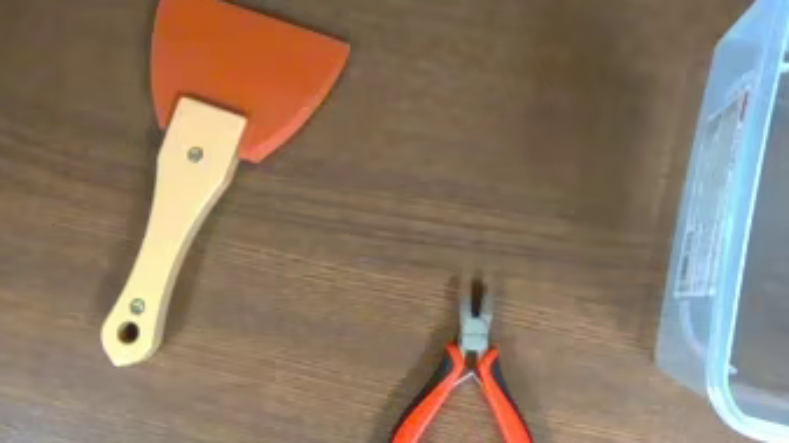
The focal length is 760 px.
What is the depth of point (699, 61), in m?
0.358
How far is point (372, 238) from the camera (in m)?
0.363
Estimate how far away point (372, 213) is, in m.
0.364
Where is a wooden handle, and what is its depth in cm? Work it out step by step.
Location: (201, 138)
Edge pixels: (130, 361), (215, 107)
Size in the image = √((215 - 130)² + (361 - 107)²) = 268 px
Actual size ≈ 12.5 cm
Depth = focal length × actual size / size in the image = 760 × 12.5 / 268 = 35.4 cm
